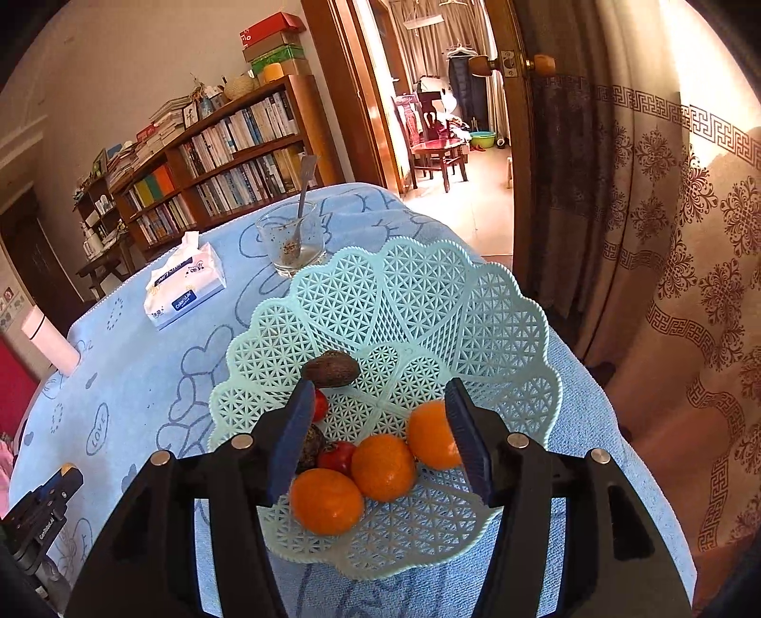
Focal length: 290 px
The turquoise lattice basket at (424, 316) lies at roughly 215 mm from the camera.
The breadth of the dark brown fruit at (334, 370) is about 25 mm.
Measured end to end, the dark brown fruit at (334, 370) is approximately 41 mm.
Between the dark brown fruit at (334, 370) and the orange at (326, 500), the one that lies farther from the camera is the dark brown fruit.
